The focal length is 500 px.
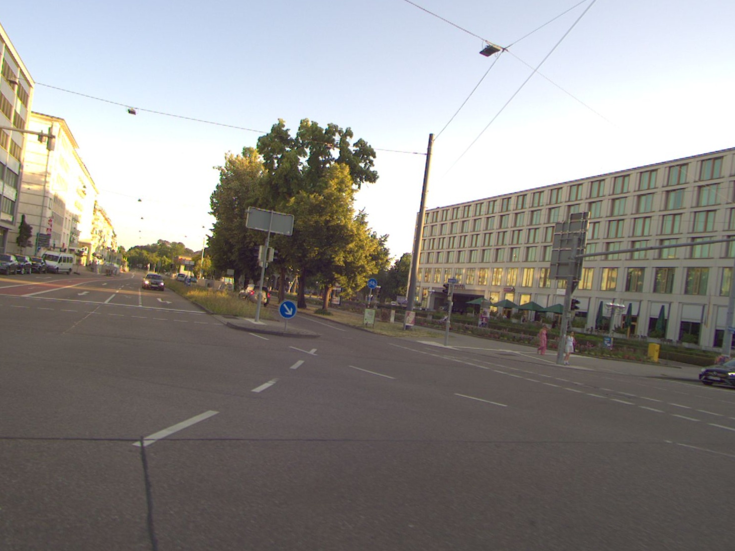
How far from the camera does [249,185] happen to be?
213 ft

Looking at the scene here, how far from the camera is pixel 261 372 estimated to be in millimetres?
8724

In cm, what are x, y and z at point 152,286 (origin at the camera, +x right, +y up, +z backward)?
(-1946, -98, -4397)

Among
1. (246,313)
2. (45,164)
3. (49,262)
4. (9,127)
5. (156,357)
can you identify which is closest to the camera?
(156,357)

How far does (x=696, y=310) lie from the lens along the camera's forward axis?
57788mm

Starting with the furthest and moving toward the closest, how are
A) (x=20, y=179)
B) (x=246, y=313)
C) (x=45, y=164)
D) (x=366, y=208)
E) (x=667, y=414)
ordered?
(x=45, y=164), (x=20, y=179), (x=366, y=208), (x=246, y=313), (x=667, y=414)

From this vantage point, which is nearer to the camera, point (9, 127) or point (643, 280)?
point (9, 127)

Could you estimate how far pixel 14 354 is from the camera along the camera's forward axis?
7.29 meters

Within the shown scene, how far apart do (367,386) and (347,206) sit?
28124 mm

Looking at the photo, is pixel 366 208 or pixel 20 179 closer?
pixel 366 208

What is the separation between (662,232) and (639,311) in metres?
9.77

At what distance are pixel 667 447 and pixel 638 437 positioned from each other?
466 mm

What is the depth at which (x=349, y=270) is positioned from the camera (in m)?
35.8

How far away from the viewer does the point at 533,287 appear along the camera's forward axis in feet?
265

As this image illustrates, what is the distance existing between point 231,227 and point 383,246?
104 ft

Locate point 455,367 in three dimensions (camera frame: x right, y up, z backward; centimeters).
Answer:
(254, -259, -1446)

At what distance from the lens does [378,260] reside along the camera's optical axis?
132 ft

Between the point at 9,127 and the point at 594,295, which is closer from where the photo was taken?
the point at 9,127

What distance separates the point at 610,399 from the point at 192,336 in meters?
10.5

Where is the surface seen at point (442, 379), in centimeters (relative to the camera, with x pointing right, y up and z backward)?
(169, -228, -1128)

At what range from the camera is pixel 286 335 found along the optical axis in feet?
54.7

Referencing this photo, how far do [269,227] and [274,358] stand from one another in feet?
36.9

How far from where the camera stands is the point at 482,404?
8487 mm
